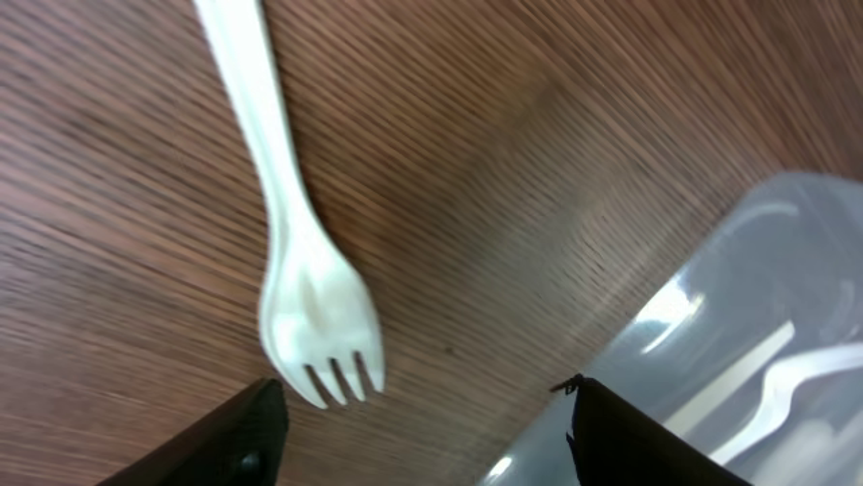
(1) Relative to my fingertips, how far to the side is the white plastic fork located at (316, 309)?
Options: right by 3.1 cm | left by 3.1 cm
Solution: left by 3.1 cm
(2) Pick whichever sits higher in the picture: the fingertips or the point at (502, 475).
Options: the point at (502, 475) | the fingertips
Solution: the fingertips
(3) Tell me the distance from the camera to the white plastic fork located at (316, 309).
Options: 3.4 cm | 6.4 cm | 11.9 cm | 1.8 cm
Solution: 11.9 cm
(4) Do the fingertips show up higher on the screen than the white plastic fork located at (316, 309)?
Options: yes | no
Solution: no
